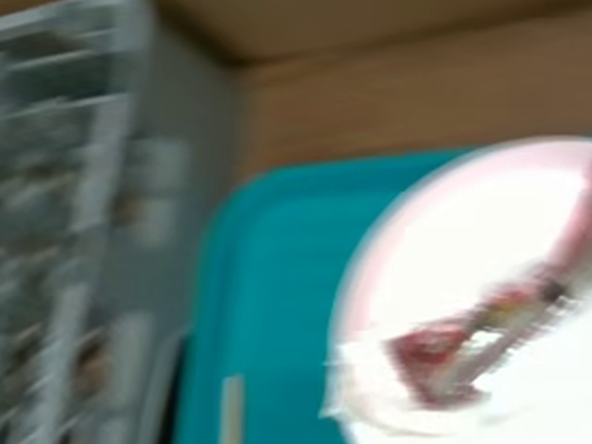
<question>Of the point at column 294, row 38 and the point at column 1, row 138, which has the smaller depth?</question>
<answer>point at column 294, row 38</answer>
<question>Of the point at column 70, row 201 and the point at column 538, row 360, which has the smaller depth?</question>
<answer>point at column 538, row 360</answer>
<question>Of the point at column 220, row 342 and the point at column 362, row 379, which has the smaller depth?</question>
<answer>point at column 362, row 379</answer>
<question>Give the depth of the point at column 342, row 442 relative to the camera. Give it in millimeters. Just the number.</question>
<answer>342</answer>
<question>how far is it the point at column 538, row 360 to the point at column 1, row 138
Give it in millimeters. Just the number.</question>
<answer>388</answer>
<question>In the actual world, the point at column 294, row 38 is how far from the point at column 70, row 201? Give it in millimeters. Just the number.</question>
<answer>179</answer>
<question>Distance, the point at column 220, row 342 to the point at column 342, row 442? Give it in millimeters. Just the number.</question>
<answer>89</answer>
